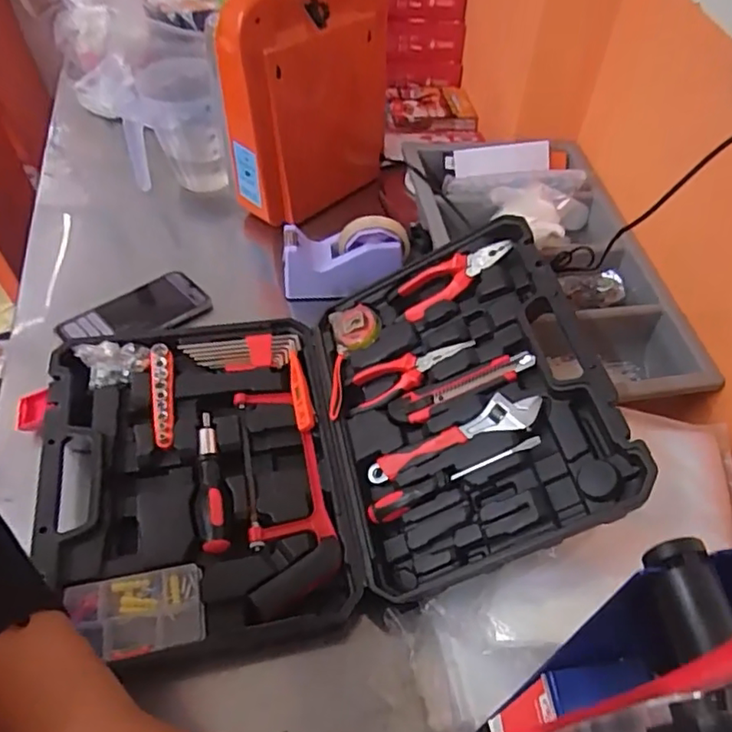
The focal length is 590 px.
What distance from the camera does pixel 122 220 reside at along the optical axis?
172.8cm

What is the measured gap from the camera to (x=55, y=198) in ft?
5.74

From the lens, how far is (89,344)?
72.1 centimetres

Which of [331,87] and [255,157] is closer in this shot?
[255,157]

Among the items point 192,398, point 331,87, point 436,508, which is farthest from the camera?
point 331,87

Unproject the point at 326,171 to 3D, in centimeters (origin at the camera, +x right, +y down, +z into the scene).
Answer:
(-5.8, -32.6, 108.7)

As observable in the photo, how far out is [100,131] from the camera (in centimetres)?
110.9

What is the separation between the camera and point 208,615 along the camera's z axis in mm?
531

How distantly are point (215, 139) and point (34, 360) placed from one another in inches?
36.52

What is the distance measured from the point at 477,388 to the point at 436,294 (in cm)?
13.7

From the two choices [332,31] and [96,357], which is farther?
[332,31]

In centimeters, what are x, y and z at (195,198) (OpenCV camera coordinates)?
(-25.1, -24.8, 99.2)

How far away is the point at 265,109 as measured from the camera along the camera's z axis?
81.2cm

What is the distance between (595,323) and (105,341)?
56.7 cm

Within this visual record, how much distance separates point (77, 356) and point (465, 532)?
465 mm

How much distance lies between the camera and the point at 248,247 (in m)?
0.98

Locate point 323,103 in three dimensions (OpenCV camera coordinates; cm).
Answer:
(-5.4, -39.2, 98.0)

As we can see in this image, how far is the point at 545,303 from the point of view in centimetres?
59.4

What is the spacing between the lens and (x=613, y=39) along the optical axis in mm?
877

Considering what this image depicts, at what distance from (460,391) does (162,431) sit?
1.028 ft

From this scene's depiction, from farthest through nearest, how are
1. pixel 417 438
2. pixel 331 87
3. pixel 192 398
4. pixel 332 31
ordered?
pixel 331 87, pixel 332 31, pixel 192 398, pixel 417 438

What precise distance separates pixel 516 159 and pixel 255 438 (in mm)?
559

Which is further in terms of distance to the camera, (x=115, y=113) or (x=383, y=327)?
(x=115, y=113)
